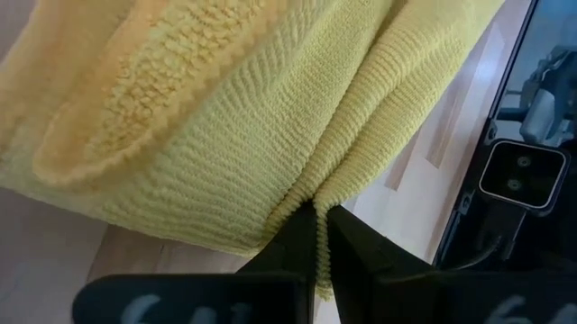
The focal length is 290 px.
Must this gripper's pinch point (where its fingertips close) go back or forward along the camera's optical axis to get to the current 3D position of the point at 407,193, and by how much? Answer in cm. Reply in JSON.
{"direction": "forward", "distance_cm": 6.5}

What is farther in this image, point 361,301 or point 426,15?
point 426,15

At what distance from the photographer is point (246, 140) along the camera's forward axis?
8.3cm

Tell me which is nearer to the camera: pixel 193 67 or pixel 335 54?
pixel 193 67

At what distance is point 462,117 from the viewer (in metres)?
0.201

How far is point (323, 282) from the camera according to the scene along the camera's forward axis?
0.096 meters

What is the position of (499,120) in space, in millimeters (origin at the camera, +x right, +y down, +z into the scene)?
(169, -37, 236)

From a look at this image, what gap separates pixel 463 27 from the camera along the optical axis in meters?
0.114

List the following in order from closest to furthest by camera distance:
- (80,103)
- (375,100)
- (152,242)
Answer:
(80,103) → (152,242) → (375,100)

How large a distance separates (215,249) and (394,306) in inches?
2.43

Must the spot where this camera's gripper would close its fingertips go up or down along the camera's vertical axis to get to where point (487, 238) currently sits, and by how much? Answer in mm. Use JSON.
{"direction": "down", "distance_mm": 39}

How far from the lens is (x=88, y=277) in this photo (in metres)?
0.073

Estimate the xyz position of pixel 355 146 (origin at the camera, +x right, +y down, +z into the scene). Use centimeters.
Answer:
(2.4, -0.7, 10.7)

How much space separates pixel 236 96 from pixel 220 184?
0.081 ft

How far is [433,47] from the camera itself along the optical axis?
109 mm

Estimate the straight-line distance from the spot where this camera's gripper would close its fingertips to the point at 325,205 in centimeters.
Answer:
1.2

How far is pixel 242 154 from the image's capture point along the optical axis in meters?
0.083

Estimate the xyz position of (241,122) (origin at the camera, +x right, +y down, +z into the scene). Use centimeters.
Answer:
(-1.4, -1.2, 8.0)

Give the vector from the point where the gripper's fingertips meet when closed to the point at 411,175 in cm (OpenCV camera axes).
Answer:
(6.1, -1.3, 6.2)

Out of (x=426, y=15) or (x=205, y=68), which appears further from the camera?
(x=426, y=15)

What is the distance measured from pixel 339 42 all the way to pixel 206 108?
0.050 meters

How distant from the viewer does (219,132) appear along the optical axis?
7.6cm

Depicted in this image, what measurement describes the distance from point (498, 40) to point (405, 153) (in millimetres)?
130

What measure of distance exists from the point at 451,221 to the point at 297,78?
0.681 ft

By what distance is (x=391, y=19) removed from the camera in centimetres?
10.6

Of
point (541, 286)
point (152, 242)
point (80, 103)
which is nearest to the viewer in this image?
point (541, 286)

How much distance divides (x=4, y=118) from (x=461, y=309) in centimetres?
8.1
